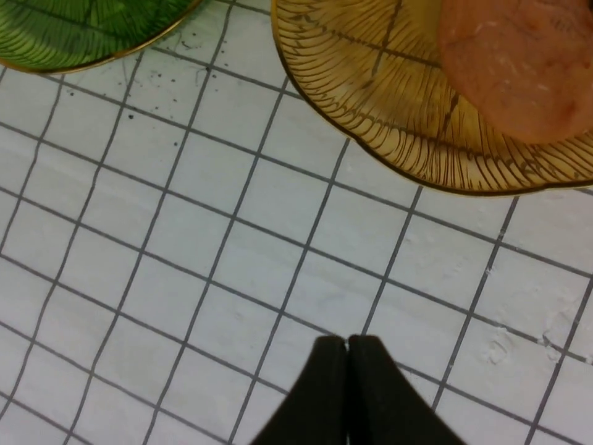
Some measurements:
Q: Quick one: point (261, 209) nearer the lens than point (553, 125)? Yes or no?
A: No
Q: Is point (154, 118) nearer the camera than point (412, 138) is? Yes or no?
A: No
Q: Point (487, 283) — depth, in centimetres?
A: 28.9 centimeters
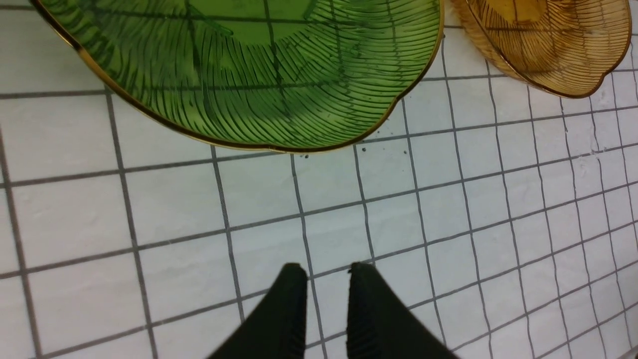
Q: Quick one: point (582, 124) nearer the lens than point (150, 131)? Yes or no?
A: No
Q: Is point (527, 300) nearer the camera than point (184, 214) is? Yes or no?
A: No
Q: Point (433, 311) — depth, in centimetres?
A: 32.9 centimeters
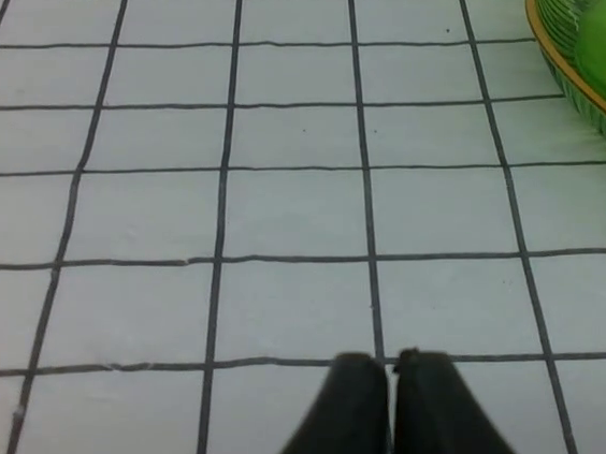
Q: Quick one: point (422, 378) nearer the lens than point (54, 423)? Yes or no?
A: Yes
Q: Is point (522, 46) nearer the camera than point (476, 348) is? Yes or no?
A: No
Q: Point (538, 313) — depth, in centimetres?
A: 28.3 centimeters
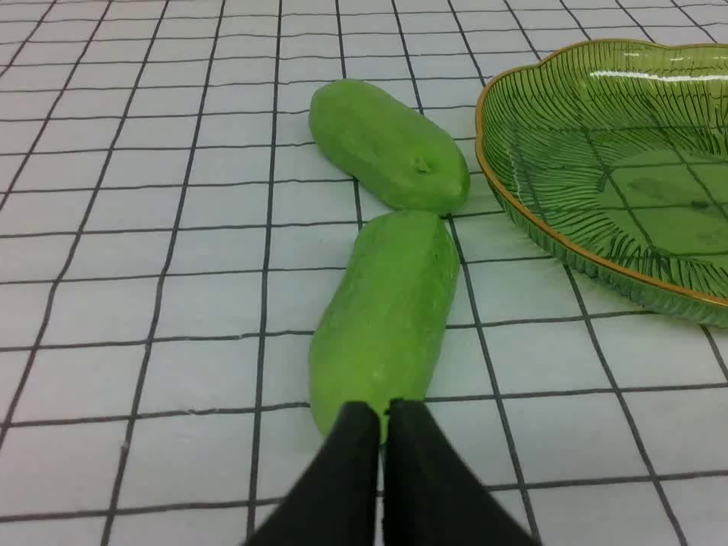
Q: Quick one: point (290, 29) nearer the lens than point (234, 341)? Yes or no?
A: No
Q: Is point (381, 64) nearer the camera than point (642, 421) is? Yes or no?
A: No
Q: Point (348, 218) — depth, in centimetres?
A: 35.8 centimeters
